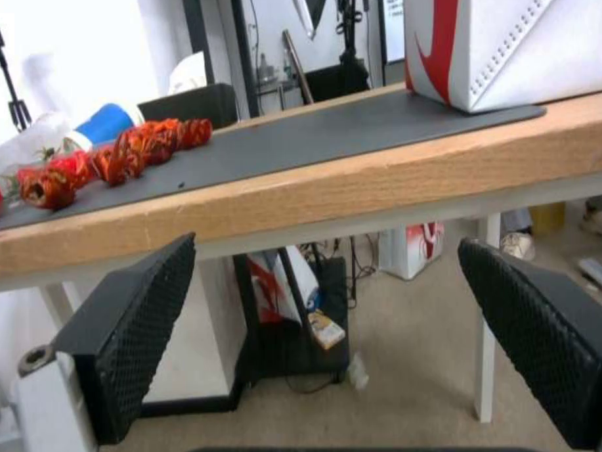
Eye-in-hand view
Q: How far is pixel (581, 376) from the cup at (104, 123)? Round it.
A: ~66 centimetres
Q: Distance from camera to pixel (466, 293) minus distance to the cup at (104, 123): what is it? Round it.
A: ~82 centimetres
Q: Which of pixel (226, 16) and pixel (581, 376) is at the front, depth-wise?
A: pixel (581, 376)
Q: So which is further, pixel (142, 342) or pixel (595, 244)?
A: pixel (595, 244)
